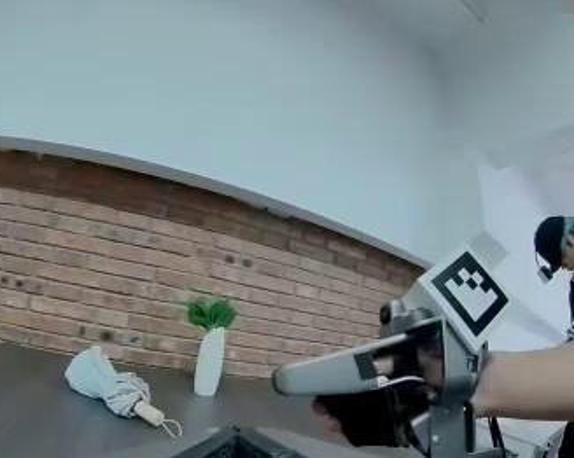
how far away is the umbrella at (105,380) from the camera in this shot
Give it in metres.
0.422 metres.
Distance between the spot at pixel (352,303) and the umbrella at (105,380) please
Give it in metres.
1.073 metres.
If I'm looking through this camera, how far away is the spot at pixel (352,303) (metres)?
1.226 metres.
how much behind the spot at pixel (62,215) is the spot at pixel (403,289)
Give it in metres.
0.675 metres.
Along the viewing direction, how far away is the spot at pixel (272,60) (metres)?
1.151 metres.
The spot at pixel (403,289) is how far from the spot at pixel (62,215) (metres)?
1.618 metres.
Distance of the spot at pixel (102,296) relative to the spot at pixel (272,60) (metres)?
1.190 metres.
